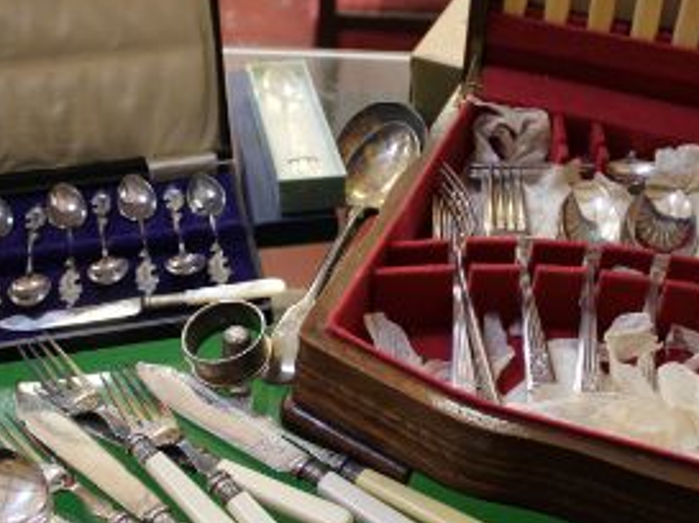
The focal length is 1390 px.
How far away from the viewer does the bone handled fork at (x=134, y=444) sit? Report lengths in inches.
approximately 27.8 in
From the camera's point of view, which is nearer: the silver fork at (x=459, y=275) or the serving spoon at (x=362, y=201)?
the silver fork
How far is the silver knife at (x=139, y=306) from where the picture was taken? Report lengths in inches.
approximately 30.4 in
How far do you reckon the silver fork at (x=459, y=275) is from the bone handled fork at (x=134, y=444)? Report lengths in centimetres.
approximately 18.9 cm
